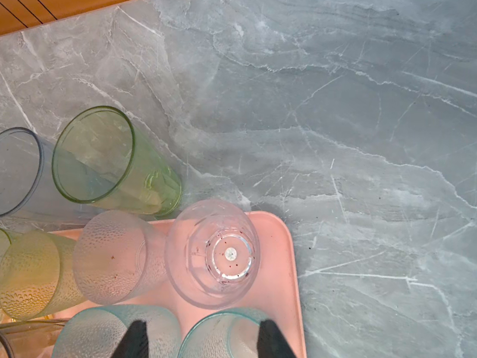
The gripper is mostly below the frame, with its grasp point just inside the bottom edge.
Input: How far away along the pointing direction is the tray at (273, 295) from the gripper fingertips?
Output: 15.6 cm
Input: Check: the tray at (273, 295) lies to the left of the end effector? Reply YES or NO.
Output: NO
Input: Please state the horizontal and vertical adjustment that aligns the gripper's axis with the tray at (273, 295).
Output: 6.6 cm to the right, then 15.5 cm down
